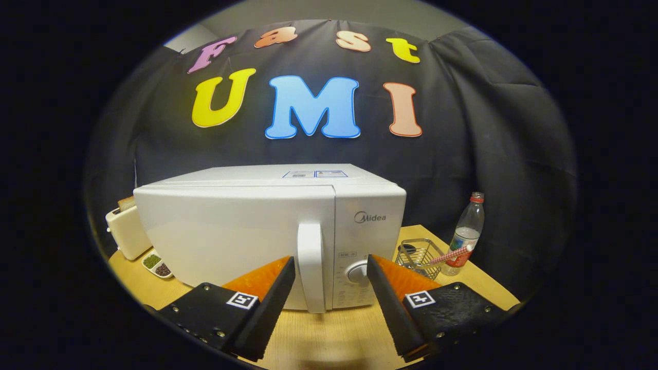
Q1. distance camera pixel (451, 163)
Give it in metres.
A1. It's about 0.595 metres away.

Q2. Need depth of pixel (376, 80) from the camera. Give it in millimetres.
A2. 546 millimetres.

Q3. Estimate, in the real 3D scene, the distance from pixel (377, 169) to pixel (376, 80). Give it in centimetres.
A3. Roughly 45.0 centimetres.

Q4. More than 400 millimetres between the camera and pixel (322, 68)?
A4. yep

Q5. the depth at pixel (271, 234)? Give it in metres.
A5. It's 0.139 metres away.

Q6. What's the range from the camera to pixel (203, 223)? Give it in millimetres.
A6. Estimated at 129 millimetres.

